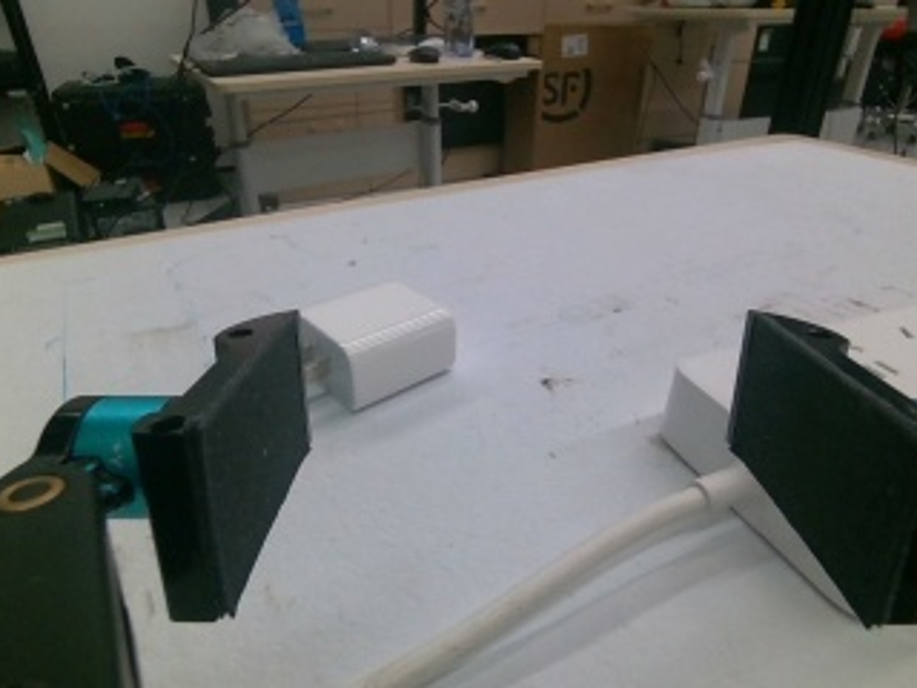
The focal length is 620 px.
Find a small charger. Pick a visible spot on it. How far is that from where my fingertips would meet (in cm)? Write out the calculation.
Where the fingertips would meet: at (517, 385), depth ≈ 11.4 cm
Small charger: at (376, 336), depth ≈ 22.8 cm
Ahead = object depth - fingertip depth = 22.8 - 11.4 = 11.4 cm
Right of the fingertips ≈ -4.2 cm
Down from the fingertips ≈ -1.0 cm
Distance = √(ahead² + right² + down²) = √(11.4² + (-4.2)² + (-1.0)²) = 12.2 cm
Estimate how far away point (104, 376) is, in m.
0.255
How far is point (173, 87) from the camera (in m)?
2.388
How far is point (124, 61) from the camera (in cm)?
249.3
